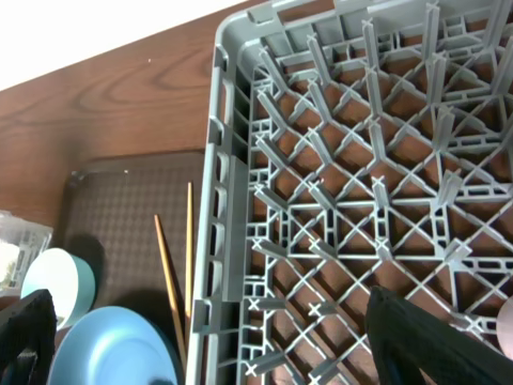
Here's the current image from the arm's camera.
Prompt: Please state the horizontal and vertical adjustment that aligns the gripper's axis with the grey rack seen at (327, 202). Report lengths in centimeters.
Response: The gripper should go 11.4 cm to the right and 8.6 cm down.

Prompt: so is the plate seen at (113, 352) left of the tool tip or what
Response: yes

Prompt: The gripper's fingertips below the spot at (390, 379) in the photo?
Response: No.

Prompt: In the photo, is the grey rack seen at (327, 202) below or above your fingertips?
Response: The grey rack seen at (327, 202) appears above the fingertips in the photo.

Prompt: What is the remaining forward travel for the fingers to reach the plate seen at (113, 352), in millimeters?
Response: About 254 mm along the axis.

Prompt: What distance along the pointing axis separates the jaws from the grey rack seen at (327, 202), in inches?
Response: Close to 9.6 in.

